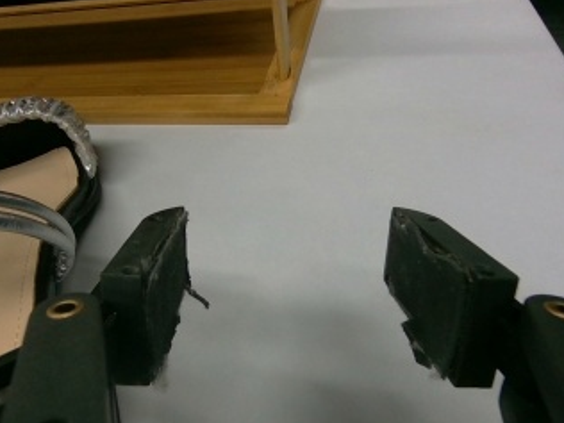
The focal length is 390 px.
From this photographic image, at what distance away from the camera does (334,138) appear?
222 mm

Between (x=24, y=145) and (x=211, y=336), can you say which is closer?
(x=211, y=336)

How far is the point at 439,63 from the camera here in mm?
264

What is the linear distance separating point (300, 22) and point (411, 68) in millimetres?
98

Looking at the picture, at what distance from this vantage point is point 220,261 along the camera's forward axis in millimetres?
172

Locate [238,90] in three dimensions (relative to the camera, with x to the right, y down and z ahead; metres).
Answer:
(-0.030, -0.082, 0.260)

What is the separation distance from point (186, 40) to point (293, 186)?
0.200 m

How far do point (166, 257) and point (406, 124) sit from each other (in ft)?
0.601

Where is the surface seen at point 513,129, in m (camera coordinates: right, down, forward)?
(0.121, -0.043, 0.213)

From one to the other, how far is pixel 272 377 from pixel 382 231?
7.9 cm

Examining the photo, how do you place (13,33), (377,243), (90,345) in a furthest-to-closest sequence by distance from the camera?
1. (13,33)
2. (377,243)
3. (90,345)

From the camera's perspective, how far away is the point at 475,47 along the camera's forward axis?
273 millimetres

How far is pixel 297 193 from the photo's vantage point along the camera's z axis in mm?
196

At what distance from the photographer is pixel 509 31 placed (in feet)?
0.928

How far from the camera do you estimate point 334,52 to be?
0.290m

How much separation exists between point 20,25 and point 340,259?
438 mm

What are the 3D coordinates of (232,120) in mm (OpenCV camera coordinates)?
(-31, -56, 238)

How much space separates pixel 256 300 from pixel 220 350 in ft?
0.080

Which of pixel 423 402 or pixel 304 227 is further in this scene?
pixel 304 227

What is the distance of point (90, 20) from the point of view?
1.243 ft

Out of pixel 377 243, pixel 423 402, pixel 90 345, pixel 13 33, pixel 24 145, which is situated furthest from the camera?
pixel 13 33

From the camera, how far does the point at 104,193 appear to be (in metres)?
0.211

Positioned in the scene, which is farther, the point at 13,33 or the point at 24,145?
the point at 13,33
